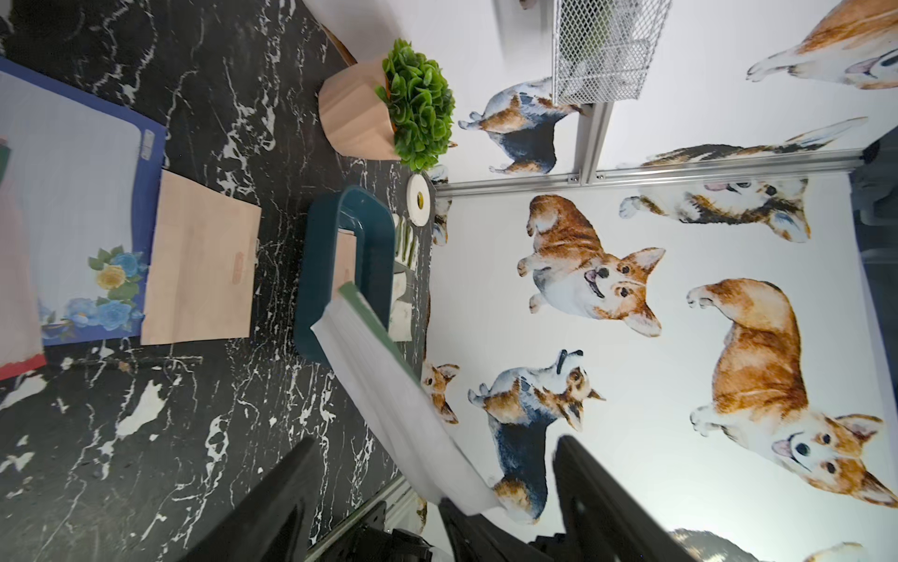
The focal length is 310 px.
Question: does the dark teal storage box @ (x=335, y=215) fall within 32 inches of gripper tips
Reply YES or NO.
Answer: YES

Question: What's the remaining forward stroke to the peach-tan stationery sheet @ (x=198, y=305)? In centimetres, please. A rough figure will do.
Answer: 19 centimetres.

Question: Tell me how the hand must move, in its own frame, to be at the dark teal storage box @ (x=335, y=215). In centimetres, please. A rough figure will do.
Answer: Shift 13 centimetres left, 3 centimetres down and 32 centimetres forward.

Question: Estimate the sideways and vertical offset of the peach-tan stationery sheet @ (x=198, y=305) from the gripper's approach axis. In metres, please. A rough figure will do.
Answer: You'd move 0.23 metres left and 0.07 metres down.

